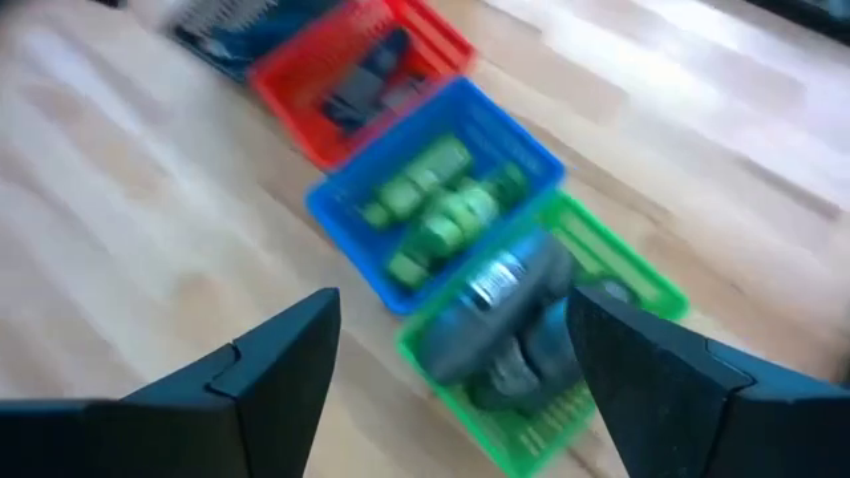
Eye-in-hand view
Query: Which lies at the greater depth: the green tray @ column 521, row 440 or the blue tray @ column 458, row 112?
A: the blue tray B: the green tray
Result: A: the blue tray
Query: Does the blue tray @ column 458, row 112 measure less than 0.07 metres from side to side?
A: Yes B: No
Result: B: No
